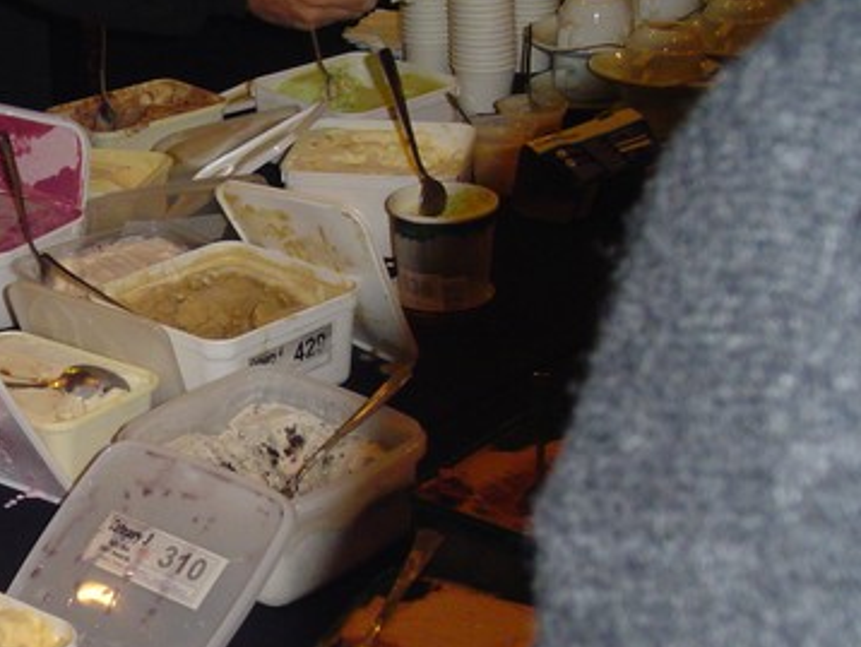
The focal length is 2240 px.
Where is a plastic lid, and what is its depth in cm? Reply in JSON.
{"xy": [155, 556], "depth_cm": 153.5}
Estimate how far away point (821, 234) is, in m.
0.784
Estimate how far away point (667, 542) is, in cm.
79.5
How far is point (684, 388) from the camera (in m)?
0.795
